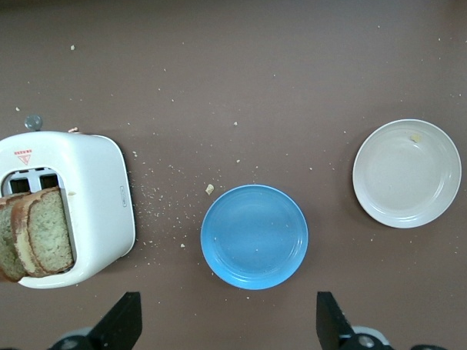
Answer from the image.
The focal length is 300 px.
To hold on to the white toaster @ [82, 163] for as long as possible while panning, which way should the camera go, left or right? Left.
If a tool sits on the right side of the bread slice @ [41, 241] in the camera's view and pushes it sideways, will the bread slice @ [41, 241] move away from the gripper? Yes.
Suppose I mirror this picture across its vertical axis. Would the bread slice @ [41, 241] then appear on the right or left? Right.
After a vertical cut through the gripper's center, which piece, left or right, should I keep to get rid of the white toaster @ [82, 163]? Right.
